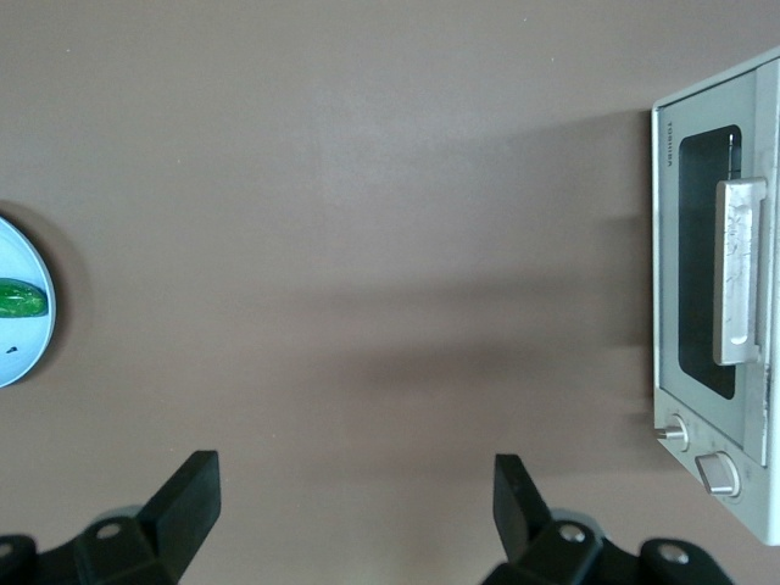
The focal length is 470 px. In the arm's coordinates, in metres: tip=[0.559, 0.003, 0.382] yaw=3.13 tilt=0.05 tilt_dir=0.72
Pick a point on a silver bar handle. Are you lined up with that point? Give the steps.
Silver bar handle: at (737, 204)
Where the gripper would land: (401, 284)
Gap right in the image ≈ 0.240 m
Gap up in the image ≈ 0.081 m
Image right, in the arm's axes = (cos(yaw), sin(yaw)) = (cos(3.13), sin(3.13)) = (-1.000, 0.012)
Image up, in the arm's axes = (-sin(yaw), cos(yaw)) = (-0.012, -1.000)
Move = gap right * image right + gap up * image up = 0.240 * (-1.000, 0.012) + 0.081 * (-0.012, -1.000) = (-0.241, -0.078) m
New position = tip + move = (0.559, 0.003) + (-0.241, -0.078) = (0.318, -0.075) m
Length of the move = sqrt((-0.241)^2 + (-0.078)^2) = 0.253 m
Lined up (within 0.02 m)? 0.253 >= 0.02, so no
